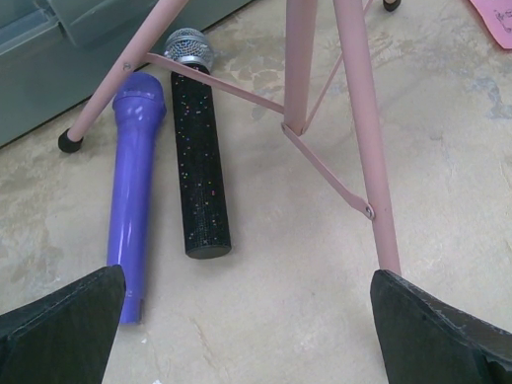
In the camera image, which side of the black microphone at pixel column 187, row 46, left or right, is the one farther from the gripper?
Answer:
left
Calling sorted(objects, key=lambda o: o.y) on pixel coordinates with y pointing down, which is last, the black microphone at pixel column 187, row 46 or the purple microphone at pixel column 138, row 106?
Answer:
the purple microphone
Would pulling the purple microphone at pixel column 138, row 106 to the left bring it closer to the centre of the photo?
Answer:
no
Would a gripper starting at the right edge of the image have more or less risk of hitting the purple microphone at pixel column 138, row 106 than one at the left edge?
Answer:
less
